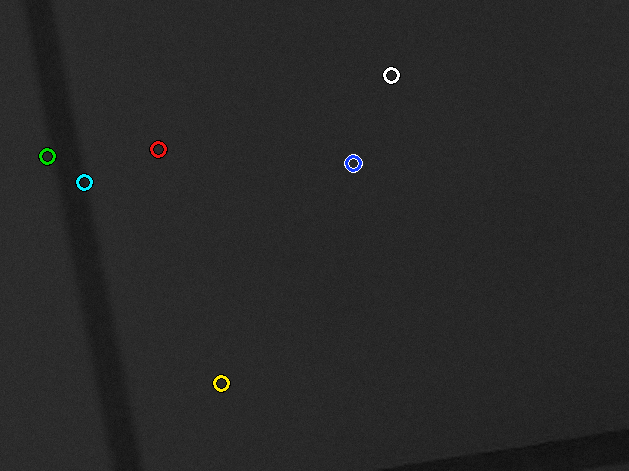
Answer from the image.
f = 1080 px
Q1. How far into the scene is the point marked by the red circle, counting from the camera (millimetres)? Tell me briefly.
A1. 353 mm or so.

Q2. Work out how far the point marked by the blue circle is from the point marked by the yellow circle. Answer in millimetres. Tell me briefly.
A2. 82 mm or so.

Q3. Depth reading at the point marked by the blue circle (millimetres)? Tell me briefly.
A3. About 353 mm from the camera.

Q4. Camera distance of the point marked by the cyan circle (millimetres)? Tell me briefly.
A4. Roughly 351 mm.

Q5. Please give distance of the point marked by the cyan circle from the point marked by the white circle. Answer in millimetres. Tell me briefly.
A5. My estimate is 104 mm.

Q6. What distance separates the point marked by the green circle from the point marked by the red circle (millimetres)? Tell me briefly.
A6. Estimated: 37 mm.

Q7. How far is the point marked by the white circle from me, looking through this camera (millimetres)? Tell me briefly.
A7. I'd estimate 358 mm.

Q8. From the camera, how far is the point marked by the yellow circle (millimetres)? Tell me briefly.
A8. Estimated at 340 mm.

